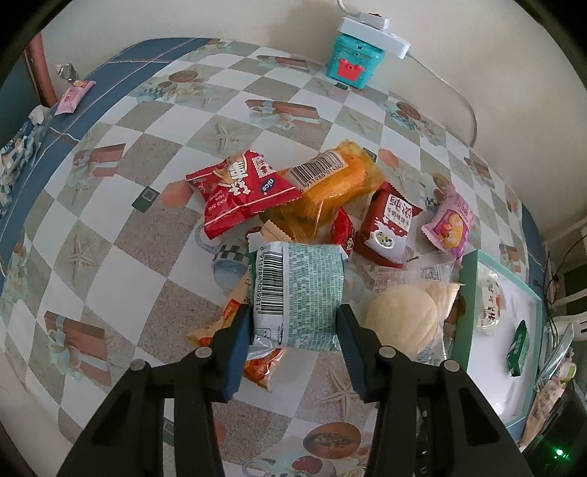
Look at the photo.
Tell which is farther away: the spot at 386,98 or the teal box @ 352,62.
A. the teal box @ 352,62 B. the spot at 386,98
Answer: B.
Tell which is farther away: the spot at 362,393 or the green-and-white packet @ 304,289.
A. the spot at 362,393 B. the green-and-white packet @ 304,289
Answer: B.
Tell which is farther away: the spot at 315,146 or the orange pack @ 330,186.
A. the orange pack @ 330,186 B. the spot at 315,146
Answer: B.
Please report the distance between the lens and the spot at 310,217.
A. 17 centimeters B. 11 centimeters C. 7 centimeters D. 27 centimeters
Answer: A.
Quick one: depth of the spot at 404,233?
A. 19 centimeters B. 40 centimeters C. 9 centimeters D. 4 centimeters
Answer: A.
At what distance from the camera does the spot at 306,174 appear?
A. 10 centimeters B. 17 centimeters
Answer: B.
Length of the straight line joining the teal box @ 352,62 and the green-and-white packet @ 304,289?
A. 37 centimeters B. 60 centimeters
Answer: A.
